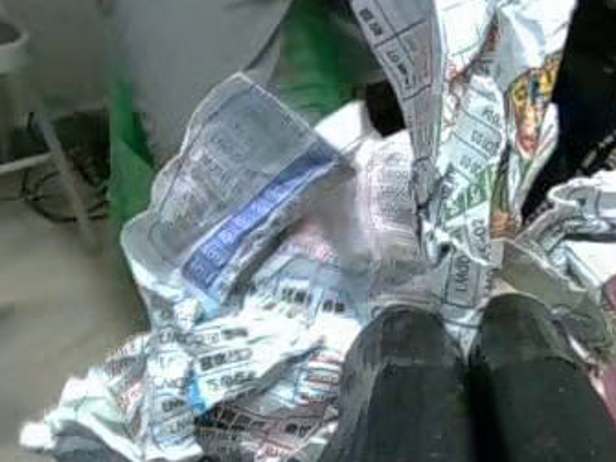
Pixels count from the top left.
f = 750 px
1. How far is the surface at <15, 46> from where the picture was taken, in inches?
From the viewpoint of this photo, the surface at <15, 46> is 44.8 in away.
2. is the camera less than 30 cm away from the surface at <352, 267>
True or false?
True
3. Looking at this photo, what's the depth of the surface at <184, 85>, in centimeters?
In this image, the depth of the surface at <184, 85> is roughly 79.0 cm.
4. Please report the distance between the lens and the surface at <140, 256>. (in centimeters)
Measured from the camera, the surface at <140, 256> is 14.7 cm away.
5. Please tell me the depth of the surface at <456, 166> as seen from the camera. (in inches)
The camera sees the surface at <456, 166> at a depth of 3.8 in.
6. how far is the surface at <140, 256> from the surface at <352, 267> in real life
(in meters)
Going straight from the surface at <352, 267> to the surface at <140, 256> covers 0.044 m.
